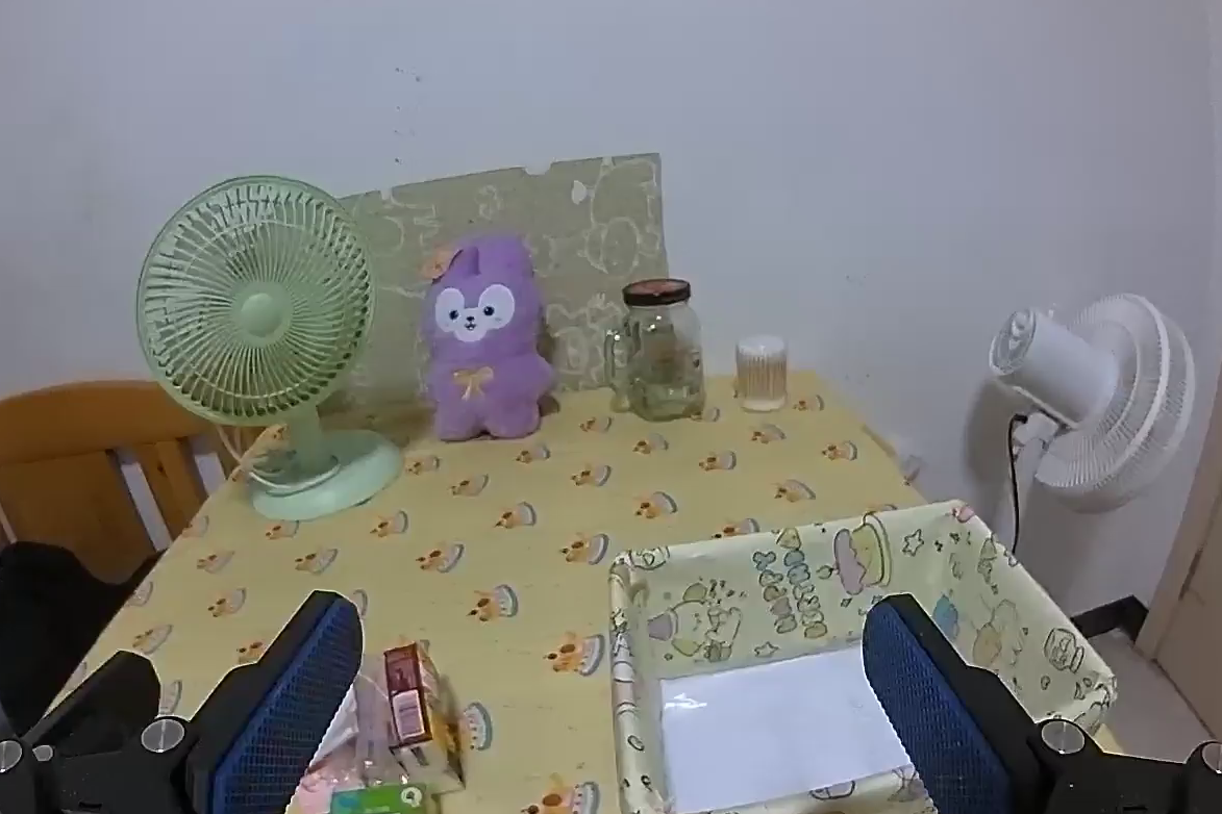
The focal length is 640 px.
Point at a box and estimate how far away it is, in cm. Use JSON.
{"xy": [740, 607], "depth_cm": 31.8}
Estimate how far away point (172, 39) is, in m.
0.57
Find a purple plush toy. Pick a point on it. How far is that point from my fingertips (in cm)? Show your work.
Where the fingertips would meet: at (615, 598), depth: about 12.9 cm
Purple plush toy: at (491, 377), depth: about 66.6 cm
Forward = object depth - fingertip depth = 66.6 - 12.9 = 53.7 cm
Right of the fingertips: about -12.6 cm
Down from the fingertips: about -8.2 cm
Distance = sqrt(forward^2 + right^2 + down^2) = sqrt(53.7^2 + (-12.6)^2 + (-8.2)^2) = 55.8 cm
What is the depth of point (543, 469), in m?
0.62
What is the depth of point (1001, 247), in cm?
74.0
